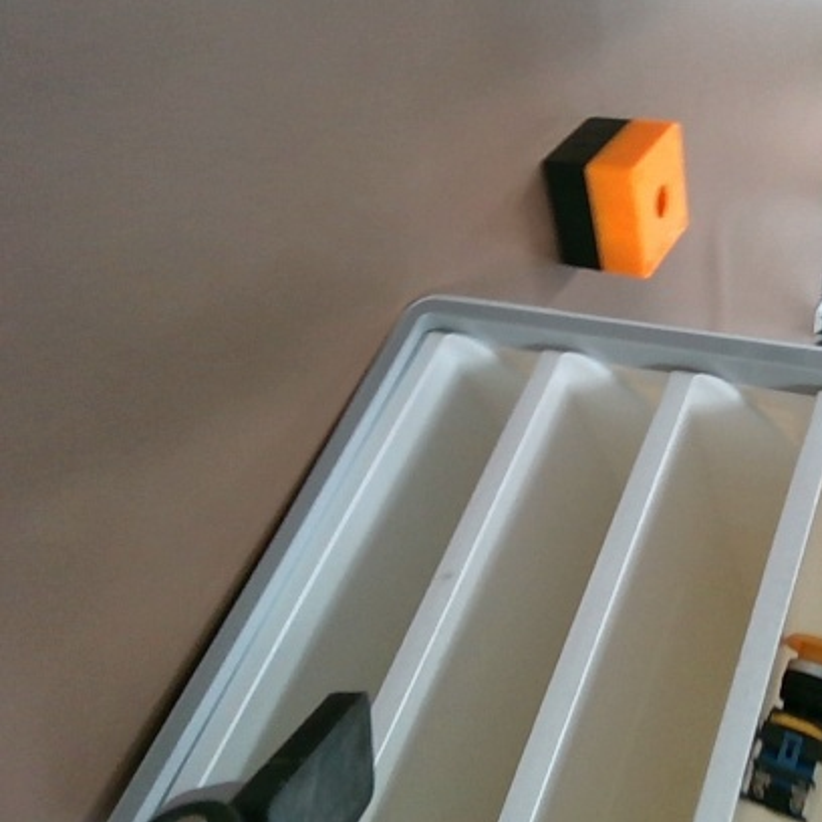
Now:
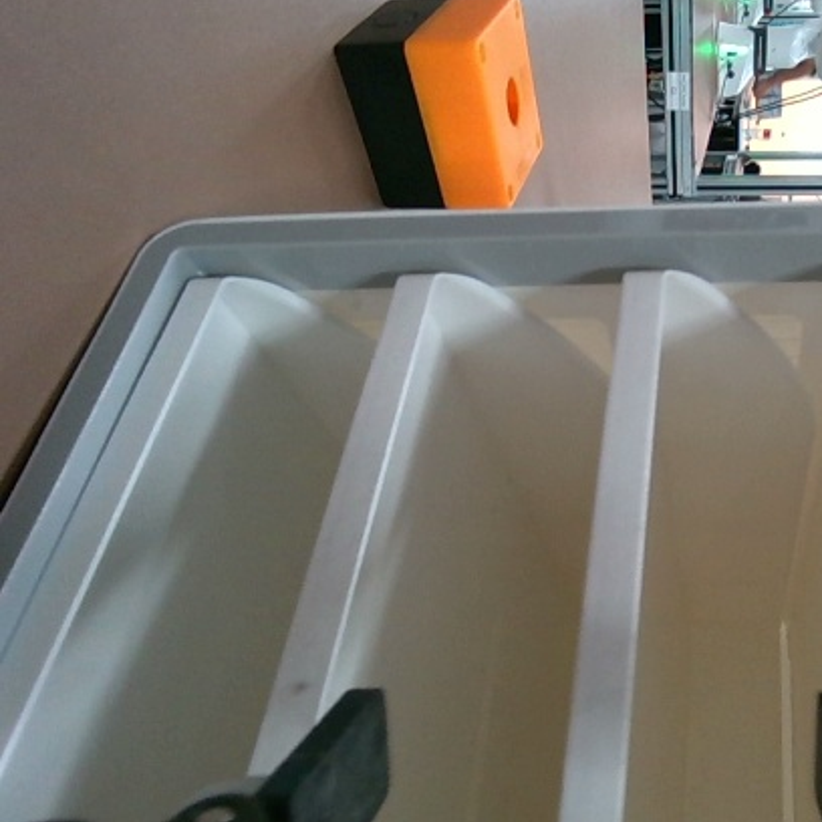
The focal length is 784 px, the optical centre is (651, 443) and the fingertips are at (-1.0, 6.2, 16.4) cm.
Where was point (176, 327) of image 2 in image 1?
[418, 361]
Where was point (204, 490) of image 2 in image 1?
[420, 457]
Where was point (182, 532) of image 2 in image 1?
[405, 482]
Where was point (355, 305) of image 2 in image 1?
[520, 358]
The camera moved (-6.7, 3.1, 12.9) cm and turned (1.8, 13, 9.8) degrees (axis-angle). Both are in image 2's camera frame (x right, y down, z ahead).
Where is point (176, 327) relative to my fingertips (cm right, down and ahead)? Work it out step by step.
Same point in image 1: (418, 361)
Lens distortion: small
With the camera's turn undone = (418, 361) rotated by (-1.8, -13, -9.8) degrees = (198, 440)
Parallax in y = 440 - 327 = 113 px
Pixels from centre = 440 - 443 = -3 px
Depth = (focal length · move down - pixels from centre · move ahead) / parallax = (784 · 3.1 - (-3) · 12.9) / 113 = (2430.4 - (-38.7)) / 113 = 2469.1 / 113 = 21.9 cm
Right of the camera = (x - centre x) · depth / focal length = (176 - 651) · 21.9 / 784 = -13.3 cm
Down from the camera = (y - centre y) · depth / focal length = (327 - 443) · 21.9 / 784 = -3.2 cm
Offset = (right, down, depth) - fingertips = (-13.3, -3.2, 21.9) - (-1.0, 6.2, 16.4) = (-12.3, -9.4, 5.5) cm
If I closed now, would that point be between the fingertips? no
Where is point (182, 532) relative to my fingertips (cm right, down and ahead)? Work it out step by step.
Same point in image 1: (405, 482)
Lens distortion: too large to triangulate
Depth ≈ 21.9 cm
Right of the camera = (x - centre x) · depth / focal length = (182 - 651) · 21.9 / 784 = -13.1 cm
Down from the camera = (y - centre y) · depth / focal length = (532 - 443) · 21.9 / 784 = 2.5 cm
Offset = (right, down, depth) - fingertips = (-13.1, 2.5, 21.9) - (-1.0, 6.2, 16.4) = (-12.1, -3.7, 5.5) cm
If I closed now, would that point be between the fingertips? no
